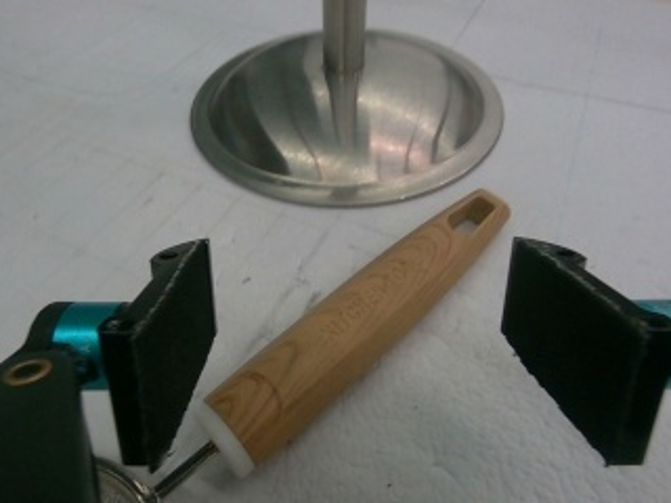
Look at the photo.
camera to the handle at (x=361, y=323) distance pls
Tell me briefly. 12.2 centimeters or so.
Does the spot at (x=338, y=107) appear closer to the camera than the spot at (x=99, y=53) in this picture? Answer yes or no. yes
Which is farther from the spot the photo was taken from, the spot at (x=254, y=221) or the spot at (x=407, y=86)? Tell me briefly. The spot at (x=407, y=86) is deeper.
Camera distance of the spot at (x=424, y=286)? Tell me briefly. Its depth is about 13.3 centimeters.
